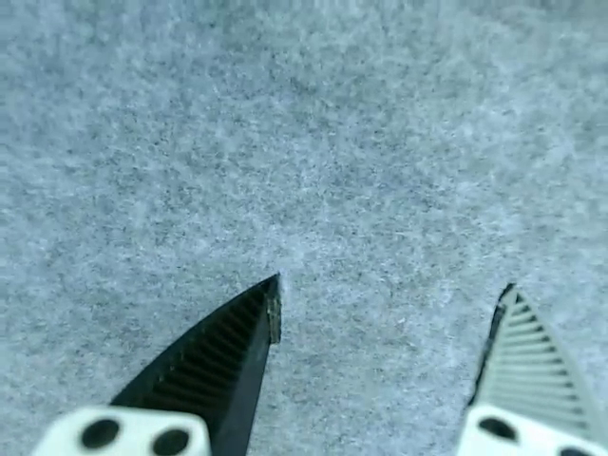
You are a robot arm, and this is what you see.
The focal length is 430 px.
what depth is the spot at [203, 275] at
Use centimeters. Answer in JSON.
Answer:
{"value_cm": 14.9}
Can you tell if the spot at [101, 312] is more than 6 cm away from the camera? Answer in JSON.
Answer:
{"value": true}
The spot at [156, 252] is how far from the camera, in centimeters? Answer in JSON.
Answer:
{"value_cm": 14.5}
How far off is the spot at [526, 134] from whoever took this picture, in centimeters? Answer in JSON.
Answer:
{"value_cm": 12.4}
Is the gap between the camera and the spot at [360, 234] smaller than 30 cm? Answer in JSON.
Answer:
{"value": true}
